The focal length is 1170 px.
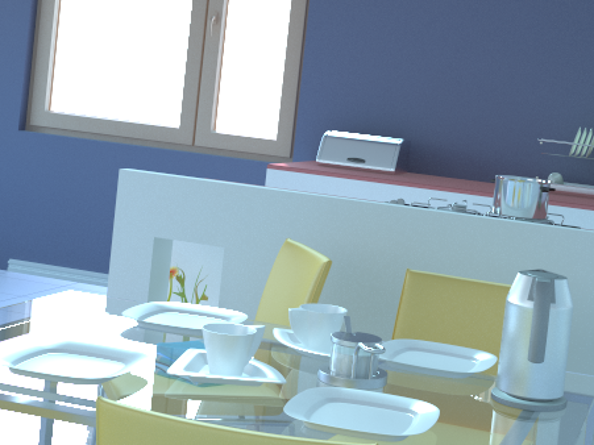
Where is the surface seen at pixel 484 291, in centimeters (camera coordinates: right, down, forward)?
(42, 16, 263)

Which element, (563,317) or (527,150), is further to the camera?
(527,150)

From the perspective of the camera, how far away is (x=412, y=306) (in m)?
2.67

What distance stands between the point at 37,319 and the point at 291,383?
591 mm

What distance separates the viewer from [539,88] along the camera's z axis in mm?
5138

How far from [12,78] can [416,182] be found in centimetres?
236

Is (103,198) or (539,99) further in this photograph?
(103,198)

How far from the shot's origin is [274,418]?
180 cm

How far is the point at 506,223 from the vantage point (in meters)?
3.03

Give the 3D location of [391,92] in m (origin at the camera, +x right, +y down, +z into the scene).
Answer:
(0.44, -0.60, 5.37)

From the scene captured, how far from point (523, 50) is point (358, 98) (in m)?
0.80

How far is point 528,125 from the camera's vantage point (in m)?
5.17

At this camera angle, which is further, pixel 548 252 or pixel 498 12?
pixel 498 12

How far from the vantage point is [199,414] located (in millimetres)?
1784

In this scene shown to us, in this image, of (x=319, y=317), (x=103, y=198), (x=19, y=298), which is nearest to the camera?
(x=319, y=317)

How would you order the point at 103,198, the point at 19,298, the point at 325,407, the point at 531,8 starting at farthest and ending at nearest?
the point at 103,198 → the point at 19,298 → the point at 531,8 → the point at 325,407

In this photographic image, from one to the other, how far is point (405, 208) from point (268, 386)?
1.24m

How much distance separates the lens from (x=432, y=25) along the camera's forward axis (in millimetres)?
5283

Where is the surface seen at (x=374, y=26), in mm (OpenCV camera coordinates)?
(360, -908, 5377)

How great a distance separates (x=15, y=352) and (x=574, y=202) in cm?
307

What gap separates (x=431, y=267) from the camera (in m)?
3.11

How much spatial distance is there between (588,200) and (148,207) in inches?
84.0

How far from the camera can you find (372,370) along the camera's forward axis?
2.02 meters
